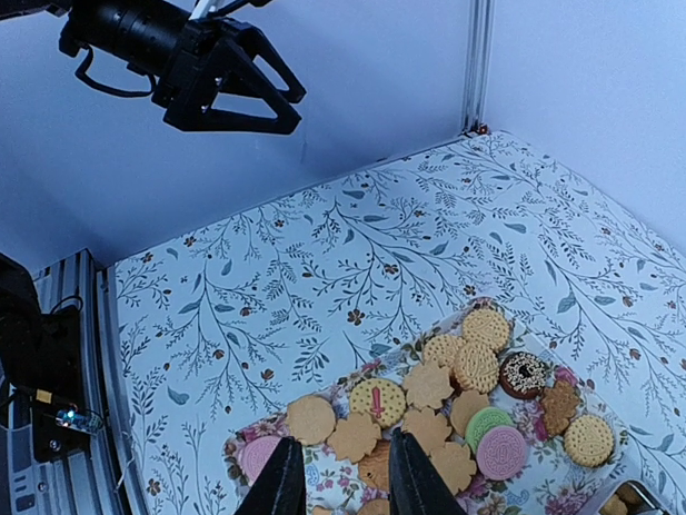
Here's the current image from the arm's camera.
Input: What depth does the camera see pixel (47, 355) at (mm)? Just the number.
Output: 287
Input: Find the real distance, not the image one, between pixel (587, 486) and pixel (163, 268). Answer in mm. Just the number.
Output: 504
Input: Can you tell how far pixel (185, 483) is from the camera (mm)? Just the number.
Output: 259
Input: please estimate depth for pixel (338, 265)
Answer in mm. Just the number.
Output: 429
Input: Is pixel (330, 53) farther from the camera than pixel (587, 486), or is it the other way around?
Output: pixel (330, 53)
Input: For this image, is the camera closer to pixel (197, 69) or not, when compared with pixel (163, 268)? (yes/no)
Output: yes
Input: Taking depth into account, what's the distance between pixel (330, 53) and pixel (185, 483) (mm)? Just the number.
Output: 550
